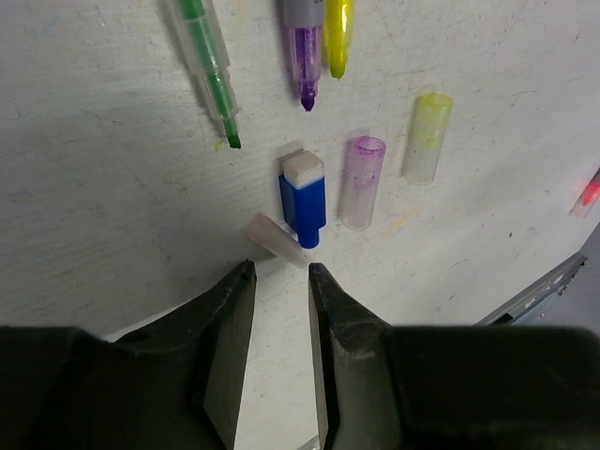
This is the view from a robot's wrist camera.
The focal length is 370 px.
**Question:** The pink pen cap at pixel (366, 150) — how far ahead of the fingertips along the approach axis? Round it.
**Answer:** Approximately 3 centimetres

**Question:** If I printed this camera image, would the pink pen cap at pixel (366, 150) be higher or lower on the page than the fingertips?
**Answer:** Higher

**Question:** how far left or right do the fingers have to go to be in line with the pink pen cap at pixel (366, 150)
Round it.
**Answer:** Right by 3 centimetres

